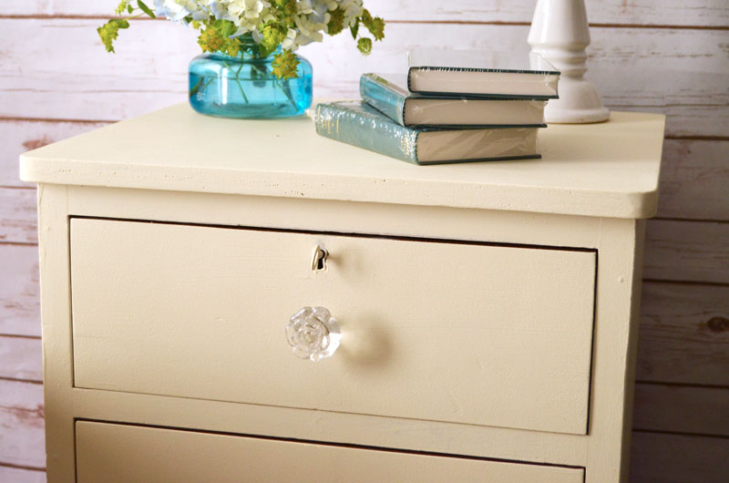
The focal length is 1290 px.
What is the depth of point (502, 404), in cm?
98.0
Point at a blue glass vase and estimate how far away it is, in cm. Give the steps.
Pixel: (247, 86)
Edge pixels: (189, 80), (311, 92)
Size in the image = sqrt((311 - 189)**2 + (92 - 80)**2) = 123 px
Physical size ~ 11.3 cm
Distance = focal length * physical size / size in the image = 1290 * 11.3 / 123 = 118.5 cm
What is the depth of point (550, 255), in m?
0.949
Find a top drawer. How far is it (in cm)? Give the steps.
Pixel: (377, 303)
Edge pixels: (75, 299), (589, 343)
Size in the image = sqrt((589 - 75)**2 + (343 - 299)**2) = 516 px
Physical size ~ 39.5 cm
Distance = focal length * physical size / size in the image = 1290 * 39.5 / 516 = 98.8 cm
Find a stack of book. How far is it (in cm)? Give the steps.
Pixel: (446, 108)
Edge pixels: (315, 123), (556, 96)
Size in the image = sqrt((556 - 315)**2 + (123 - 96)**2) = 243 px
Physical size ~ 18.7 cm
Distance = focal length * physical size / size in the image = 1290 * 18.7 / 243 = 99.3 cm
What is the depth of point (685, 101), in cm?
136.4
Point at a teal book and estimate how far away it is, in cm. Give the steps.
Pixel: (420, 139)
Edge pixels: (314, 121), (539, 154)
Size in the image = sqrt((539 - 314)**2 + (154 - 121)**2) = 227 px
Physical size ~ 17.7 cm
Distance = focal length * physical size / size in the image = 1290 * 17.7 / 227 = 100.6 cm
